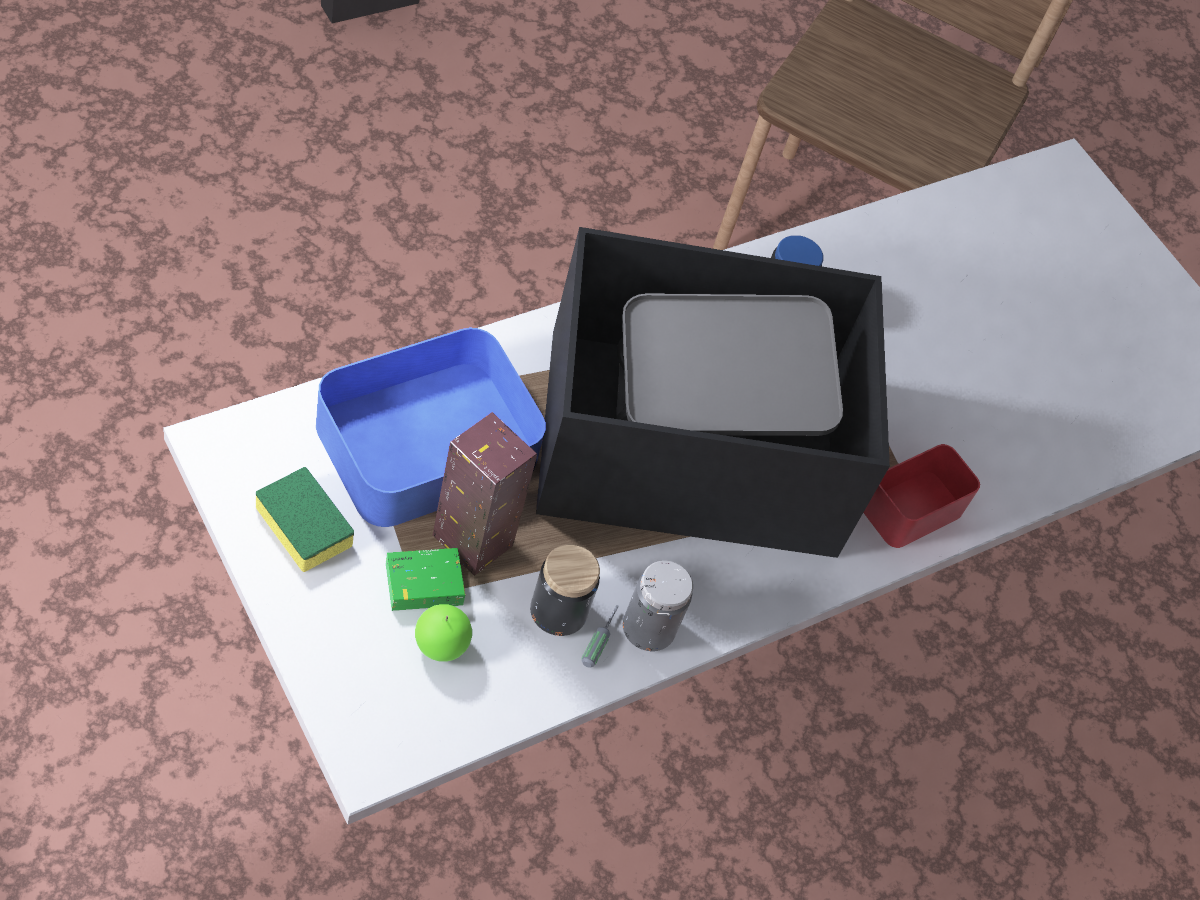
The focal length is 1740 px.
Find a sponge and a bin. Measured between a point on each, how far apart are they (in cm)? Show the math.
Sponge: at (304, 519), depth ≈ 212.9 cm
Bin: at (921, 495), depth ≈ 235.5 cm
Difference across the image ≈ 79.6 cm
Depth difference = 235.5 - 212.9 = 22.6 cm
Distance = √(difference across the image² + depth difference²) = √(79.6² + 22.6²) = 82.7 cm
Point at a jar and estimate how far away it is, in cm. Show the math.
Position in the image: (565, 590)
Opposite edges: (537, 580), (593, 599)
Size in the image = √((593 - 537)² + (599 - 580)²) = 59 px
Real size ≈ 7.0 cm
Depth = focal length · real size / size in the image = 1740 · 7.0 / 59 = 206.4 cm
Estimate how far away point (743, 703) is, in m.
3.089
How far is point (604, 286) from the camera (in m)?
2.306
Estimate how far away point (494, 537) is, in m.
2.122
